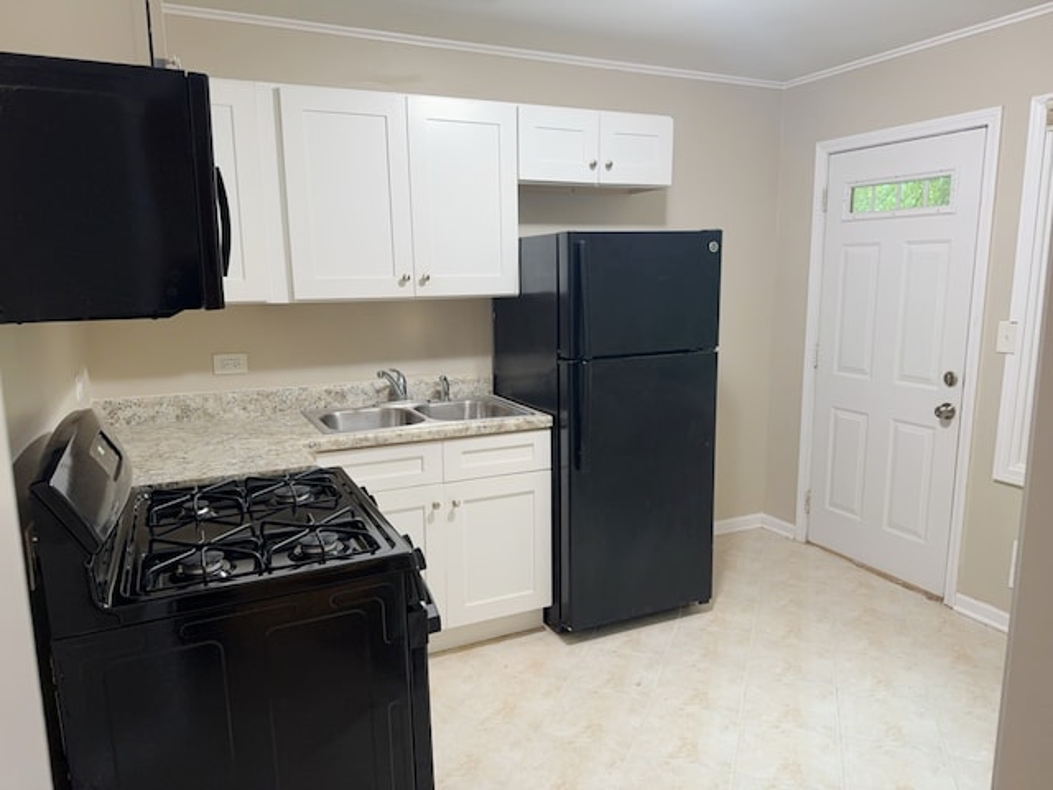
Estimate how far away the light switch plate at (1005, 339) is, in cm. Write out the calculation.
Edge pixels: (1008, 320), (1005, 354)
Physical size ≈ 13.7 cm
Apparent size = √((1008 - 1005)² + (354 - 320)²) = 34 px
Focal length ≈ 730 px
Distance = focal length · physical size / apparent size = 730 · 13.7 / 34 = 294.1 cm
